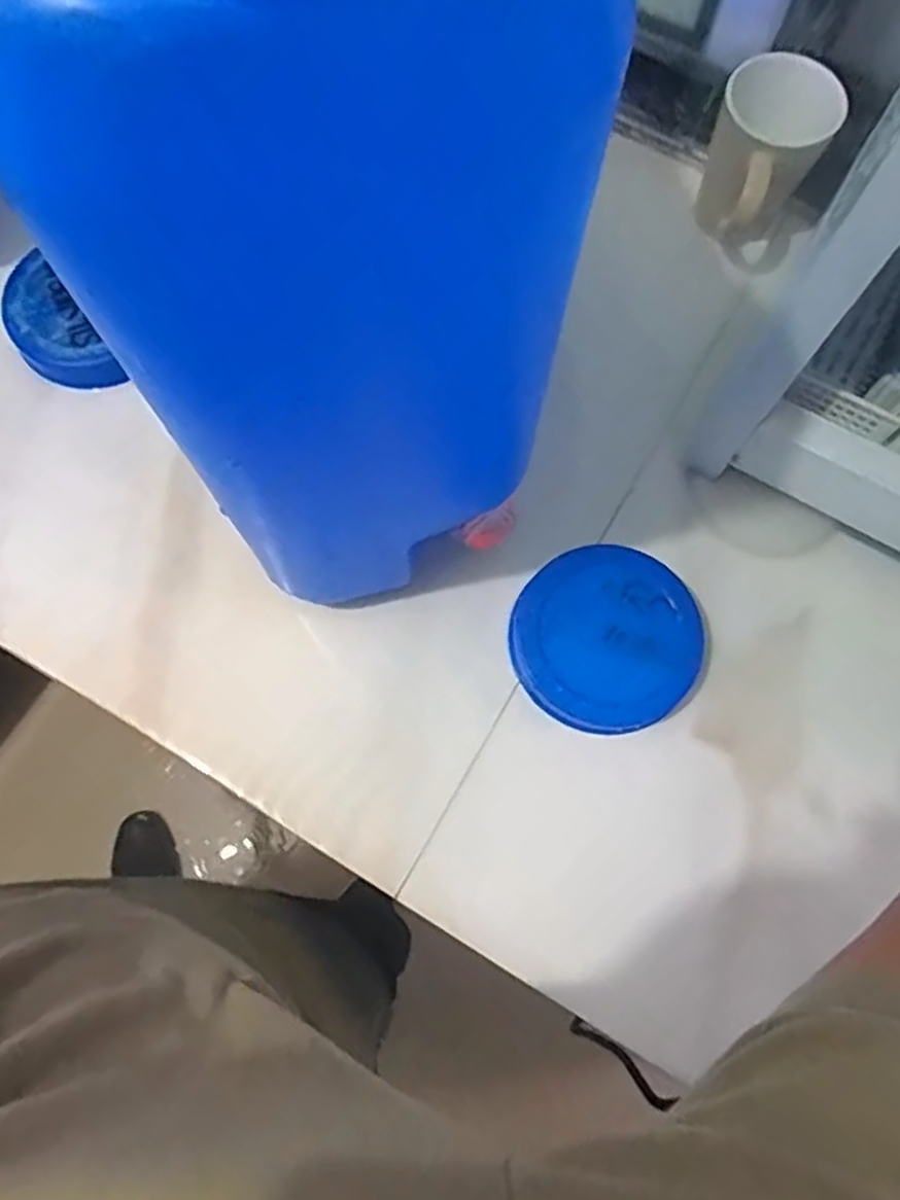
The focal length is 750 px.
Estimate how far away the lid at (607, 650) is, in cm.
48.8
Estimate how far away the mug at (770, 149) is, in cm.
53.7
